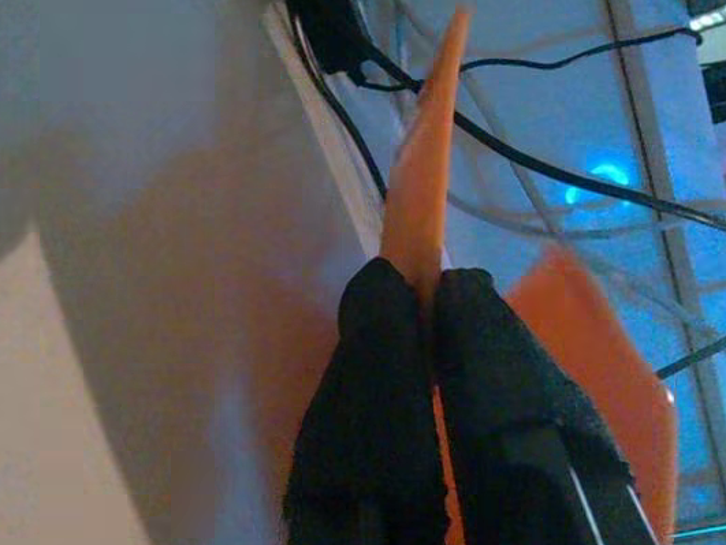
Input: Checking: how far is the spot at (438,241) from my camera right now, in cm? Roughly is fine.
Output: 10 cm
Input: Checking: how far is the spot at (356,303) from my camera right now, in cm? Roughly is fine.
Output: 8 cm
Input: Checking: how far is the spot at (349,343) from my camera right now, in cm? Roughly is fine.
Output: 7 cm
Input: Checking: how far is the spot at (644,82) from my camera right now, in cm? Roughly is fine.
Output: 46 cm
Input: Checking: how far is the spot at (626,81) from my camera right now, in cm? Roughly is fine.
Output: 46 cm
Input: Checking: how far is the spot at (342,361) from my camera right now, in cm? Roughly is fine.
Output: 7 cm
